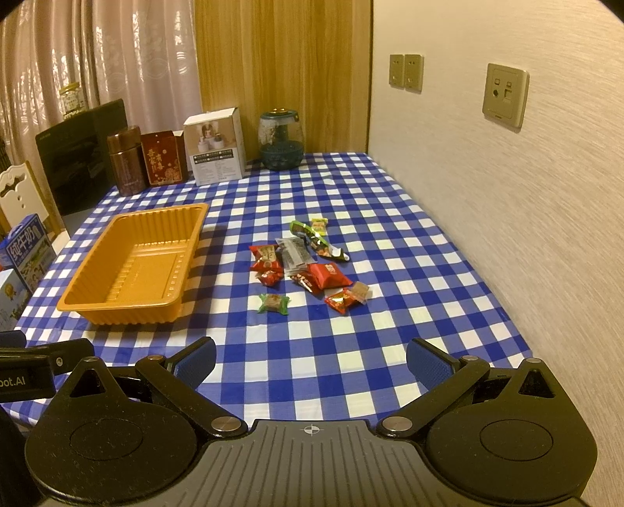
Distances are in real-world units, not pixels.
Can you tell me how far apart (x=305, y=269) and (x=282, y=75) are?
0.619 meters

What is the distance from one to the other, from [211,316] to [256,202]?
34.2cm

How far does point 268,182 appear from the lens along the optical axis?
2.380 ft

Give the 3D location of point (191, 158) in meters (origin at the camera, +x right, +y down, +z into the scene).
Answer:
(-0.322, -0.299, 0.697)

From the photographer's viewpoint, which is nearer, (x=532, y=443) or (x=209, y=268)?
(x=532, y=443)

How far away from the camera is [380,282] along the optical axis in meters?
0.435

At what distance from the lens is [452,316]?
0.374 meters

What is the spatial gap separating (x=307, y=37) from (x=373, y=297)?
743 millimetres

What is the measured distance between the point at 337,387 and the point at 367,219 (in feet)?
1.202

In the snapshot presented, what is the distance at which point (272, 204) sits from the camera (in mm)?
638

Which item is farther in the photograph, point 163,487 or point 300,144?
point 300,144

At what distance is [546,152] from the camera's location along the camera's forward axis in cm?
25.0

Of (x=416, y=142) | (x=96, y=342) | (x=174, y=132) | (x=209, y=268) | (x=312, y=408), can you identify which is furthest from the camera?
(x=174, y=132)

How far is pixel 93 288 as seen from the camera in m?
0.392

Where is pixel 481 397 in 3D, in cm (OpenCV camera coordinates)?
(5.3, 4.0, 7.4)

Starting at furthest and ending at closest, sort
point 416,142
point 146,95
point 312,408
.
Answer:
1. point 146,95
2. point 416,142
3. point 312,408

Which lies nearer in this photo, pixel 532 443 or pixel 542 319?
pixel 532 443

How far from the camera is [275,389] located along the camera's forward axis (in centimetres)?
30.4

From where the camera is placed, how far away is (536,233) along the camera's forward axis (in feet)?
0.977

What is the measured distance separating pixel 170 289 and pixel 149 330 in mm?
88

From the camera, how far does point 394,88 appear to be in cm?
62.2

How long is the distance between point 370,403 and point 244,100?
32.35 inches

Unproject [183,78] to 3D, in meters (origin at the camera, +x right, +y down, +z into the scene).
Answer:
(-0.724, -1.078, 1.271)
